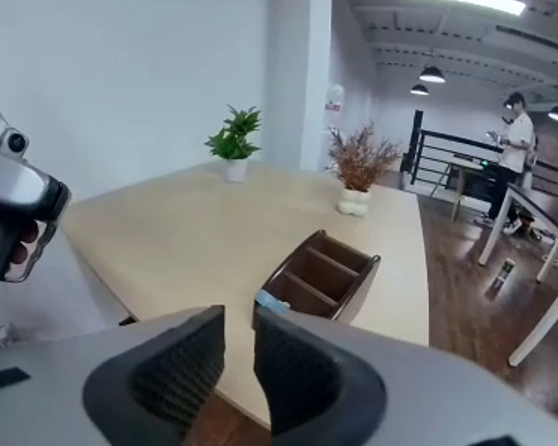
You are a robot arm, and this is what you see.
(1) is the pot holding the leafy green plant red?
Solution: No, it's white.
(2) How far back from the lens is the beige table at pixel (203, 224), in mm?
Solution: Approx. 599 millimetres
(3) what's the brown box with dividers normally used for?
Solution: It's for keeping small items sorted in separate compartments.
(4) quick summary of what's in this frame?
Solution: A gripper's view of a light tabletop with two plants and a brown compartment box, in a white-walled room with a person standing in the background.
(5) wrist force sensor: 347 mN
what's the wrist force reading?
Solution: 347 mN
